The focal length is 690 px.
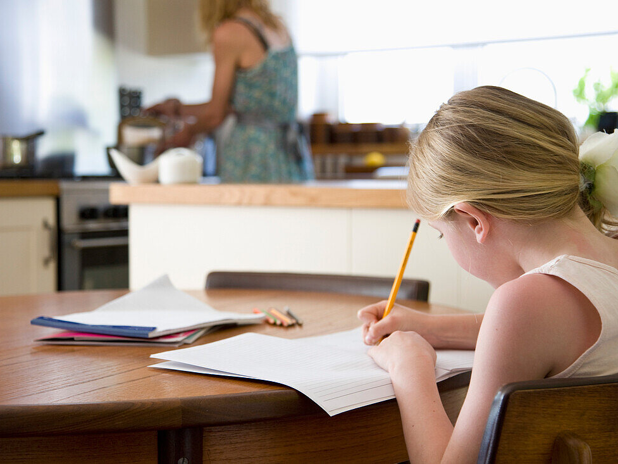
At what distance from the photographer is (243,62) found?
2.42 meters

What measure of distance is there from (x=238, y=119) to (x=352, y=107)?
5143 mm

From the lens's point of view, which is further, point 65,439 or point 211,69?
point 211,69

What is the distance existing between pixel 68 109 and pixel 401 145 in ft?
11.4

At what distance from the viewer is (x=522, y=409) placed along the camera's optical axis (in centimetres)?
55

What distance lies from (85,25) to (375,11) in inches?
121

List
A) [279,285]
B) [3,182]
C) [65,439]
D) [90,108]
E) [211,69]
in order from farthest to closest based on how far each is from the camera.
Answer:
[211,69], [90,108], [3,182], [279,285], [65,439]

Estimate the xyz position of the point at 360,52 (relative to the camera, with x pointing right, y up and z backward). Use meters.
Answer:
(0.55, 1.91, -7.41)

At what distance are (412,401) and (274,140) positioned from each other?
199 cm

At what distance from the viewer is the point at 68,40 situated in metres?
3.84

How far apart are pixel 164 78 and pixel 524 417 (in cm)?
419

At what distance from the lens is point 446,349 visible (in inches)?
37.6

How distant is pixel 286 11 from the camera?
5.73m

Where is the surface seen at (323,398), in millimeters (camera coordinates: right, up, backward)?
(14, -165, -689)

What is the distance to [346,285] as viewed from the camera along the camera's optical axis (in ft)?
4.79

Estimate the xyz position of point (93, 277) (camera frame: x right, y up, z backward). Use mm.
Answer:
(-973, -206, -3126)

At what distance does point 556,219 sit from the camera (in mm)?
782

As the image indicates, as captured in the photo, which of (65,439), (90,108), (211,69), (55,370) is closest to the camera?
(65,439)

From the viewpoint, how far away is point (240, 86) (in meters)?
2.44

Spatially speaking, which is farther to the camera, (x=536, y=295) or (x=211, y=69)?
(x=211, y=69)

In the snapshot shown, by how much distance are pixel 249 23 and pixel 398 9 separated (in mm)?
4101

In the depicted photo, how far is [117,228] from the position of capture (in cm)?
326

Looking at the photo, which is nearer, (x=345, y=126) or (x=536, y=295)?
(x=536, y=295)
